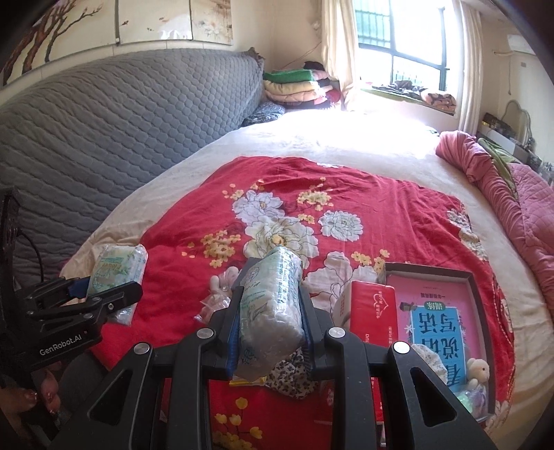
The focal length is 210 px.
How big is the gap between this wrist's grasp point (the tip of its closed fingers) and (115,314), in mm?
130

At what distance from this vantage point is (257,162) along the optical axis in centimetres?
70.5

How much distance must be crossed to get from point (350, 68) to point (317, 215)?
2.445 meters

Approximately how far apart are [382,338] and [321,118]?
4.874ft

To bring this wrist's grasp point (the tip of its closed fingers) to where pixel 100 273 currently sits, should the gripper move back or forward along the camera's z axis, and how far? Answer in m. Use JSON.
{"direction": "forward", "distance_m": 0.019}

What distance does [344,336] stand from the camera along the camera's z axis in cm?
7.4

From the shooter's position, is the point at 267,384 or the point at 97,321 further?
the point at 267,384

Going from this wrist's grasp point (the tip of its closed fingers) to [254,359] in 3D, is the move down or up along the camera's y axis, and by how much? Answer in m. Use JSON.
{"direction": "down", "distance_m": 0.021}

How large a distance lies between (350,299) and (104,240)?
62.2cm

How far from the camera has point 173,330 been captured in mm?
301

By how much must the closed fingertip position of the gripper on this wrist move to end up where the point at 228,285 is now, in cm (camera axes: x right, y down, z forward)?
(-7.4, 4.3, 21.1)

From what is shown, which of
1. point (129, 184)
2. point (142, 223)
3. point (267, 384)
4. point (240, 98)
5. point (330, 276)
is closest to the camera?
point (267, 384)

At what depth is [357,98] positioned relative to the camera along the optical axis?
6.658 feet

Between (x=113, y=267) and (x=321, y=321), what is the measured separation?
0.178 m

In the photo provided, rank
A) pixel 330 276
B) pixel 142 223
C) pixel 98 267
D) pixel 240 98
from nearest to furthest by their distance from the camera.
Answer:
pixel 98 267
pixel 330 276
pixel 142 223
pixel 240 98

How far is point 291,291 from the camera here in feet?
0.334

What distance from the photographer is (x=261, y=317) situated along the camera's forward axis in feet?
0.274

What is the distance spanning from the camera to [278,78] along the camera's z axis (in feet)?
5.022

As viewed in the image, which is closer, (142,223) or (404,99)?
(142,223)

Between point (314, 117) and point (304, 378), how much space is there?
5.007 feet

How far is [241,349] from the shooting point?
8.9cm

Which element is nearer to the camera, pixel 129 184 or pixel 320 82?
pixel 129 184

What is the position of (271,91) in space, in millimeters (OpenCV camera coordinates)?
(-15, -1296, 1594)

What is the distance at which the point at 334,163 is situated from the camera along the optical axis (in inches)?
28.87

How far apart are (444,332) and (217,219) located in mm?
546

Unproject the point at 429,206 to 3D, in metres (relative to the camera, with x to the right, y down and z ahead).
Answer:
(0.471, -0.093, 0.513)

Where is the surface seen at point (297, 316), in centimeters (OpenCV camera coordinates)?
(1.1, 3.4, 8.8)
